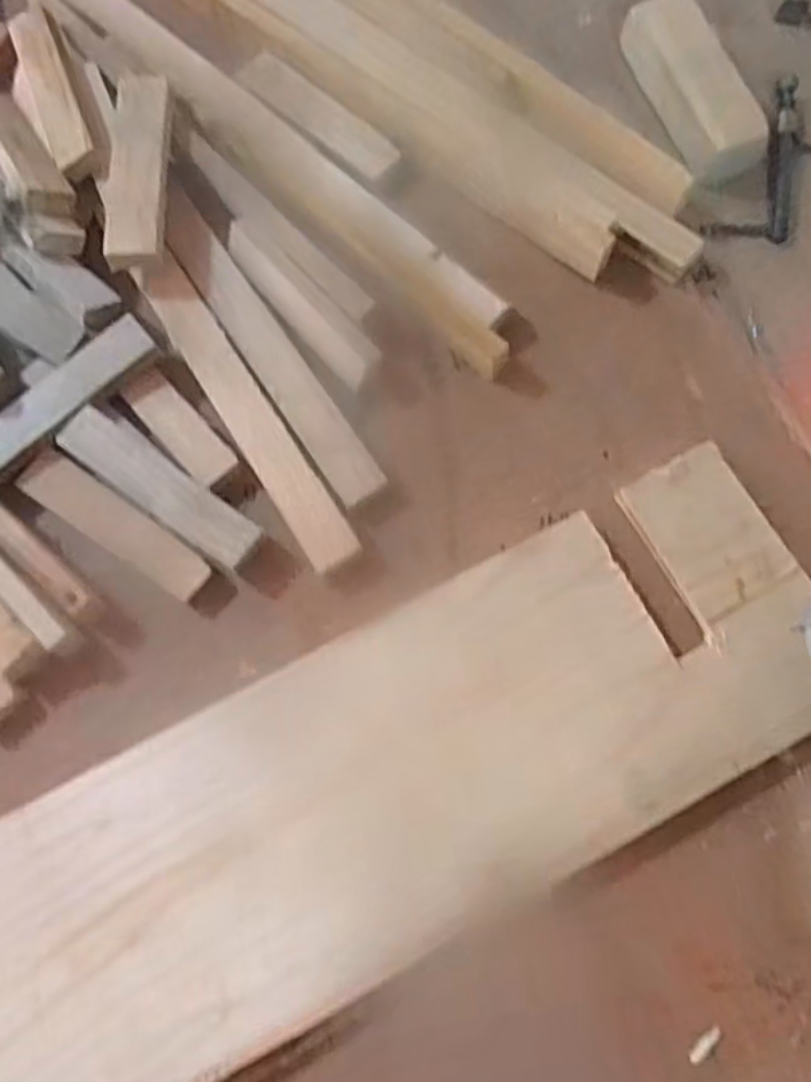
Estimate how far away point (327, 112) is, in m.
0.642
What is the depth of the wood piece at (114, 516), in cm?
55.7
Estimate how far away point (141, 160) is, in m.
0.570
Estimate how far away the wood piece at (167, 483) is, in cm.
54.6
